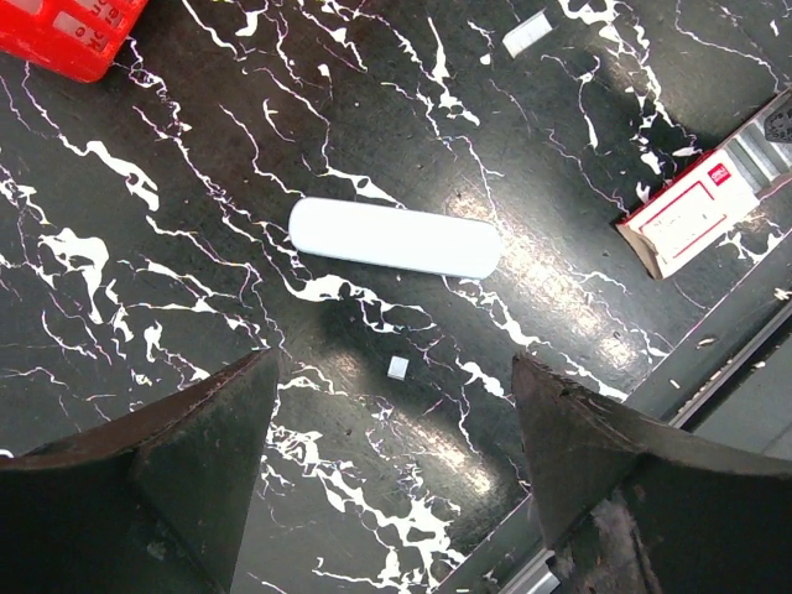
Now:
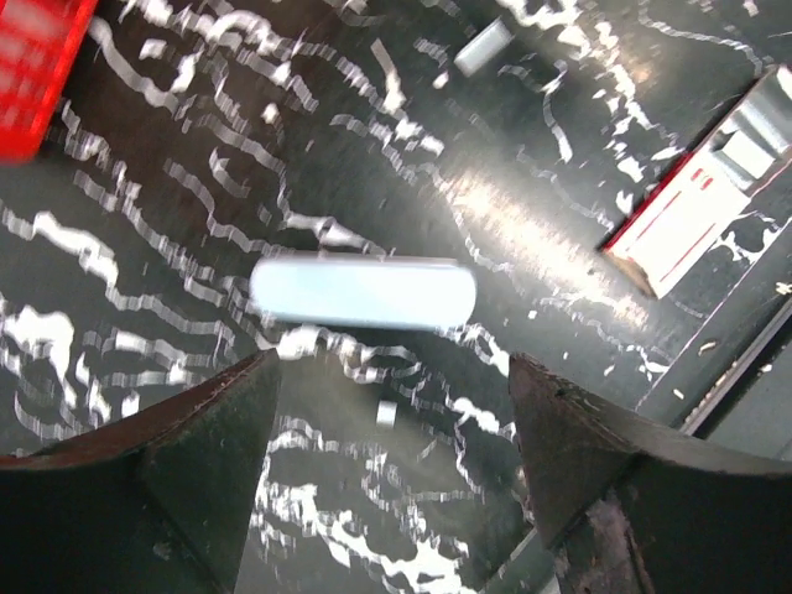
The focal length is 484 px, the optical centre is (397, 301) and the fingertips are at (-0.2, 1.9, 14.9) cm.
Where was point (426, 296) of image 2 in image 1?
[455, 245]
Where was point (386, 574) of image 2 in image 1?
[379, 525]
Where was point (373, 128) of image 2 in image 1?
[418, 94]
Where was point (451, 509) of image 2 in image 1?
[448, 469]
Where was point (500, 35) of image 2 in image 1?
[544, 24]
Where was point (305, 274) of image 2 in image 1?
[340, 210]
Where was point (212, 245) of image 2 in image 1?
[253, 186]
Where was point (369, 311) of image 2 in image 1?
[396, 258]
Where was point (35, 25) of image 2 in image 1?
out of view
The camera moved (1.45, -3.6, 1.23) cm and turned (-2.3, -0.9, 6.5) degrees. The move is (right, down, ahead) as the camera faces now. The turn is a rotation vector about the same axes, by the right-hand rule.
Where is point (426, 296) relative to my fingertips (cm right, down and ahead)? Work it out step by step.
Same point in image 1: (455, 245)
Lens distortion: small
With the camera's turn undone = (455, 245) rotated by (2.3, 0.9, -6.5) degrees = (455, 218)
Shift in y = 218 - 296 = -78 px
Pixels from centre = 218 - 301 = -83 px
Depth = (focal length * move down - pixels from centre * move ahead) / shift = (484 * (-3.6) - (-83) * 1.23) / (-78) = (-1742.4 - (-102.09)) / (-78) = -1640.31 / (-78) = 21.0 cm
Right of the camera = (x - centre x) * depth / focal length = (426 - 397) * 21.0 / 484 = 1.3 cm
Down from the camera = (y - centre y) * depth / focal length = (296 - 301) * 21.0 / 484 = -0.2 cm
From the fingertips = (right, down, depth) - fingertips = (1.3, -0.2, 21.0) - (-0.2, 1.9, 14.9) = (1.5, -2.1, 6.1) cm
Between the fingers? no
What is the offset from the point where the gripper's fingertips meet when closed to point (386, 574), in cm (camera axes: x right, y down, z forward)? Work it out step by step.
Same point in image 1: (379, 525)
Lens distortion: small
With the camera's turn undone = (379, 525) rotated by (2.3, 0.9, -6.5) degrees = (411, 502)
Shift in y = 502 - 574 = -72 px
Pixels from centre = 502 - 301 = 201 px
Depth = (focal length * move down - pixels from centre * move ahead) / shift = (484 * (-3.6) - 201 * 1.23) / (-72) = (-1742.4 - 247.23) / (-72) = -1989.63 / (-72) = 27.6 cm
Right of the camera: about -0.6 cm
Down from the camera: about 15.8 cm
From the fingertips = (right, down, depth) - fingertips = (-0.6, 15.8, 27.6) - (-0.2, 1.9, 14.9) = (-0.4, 13.9, 12.7) cm
Between the fingers? no
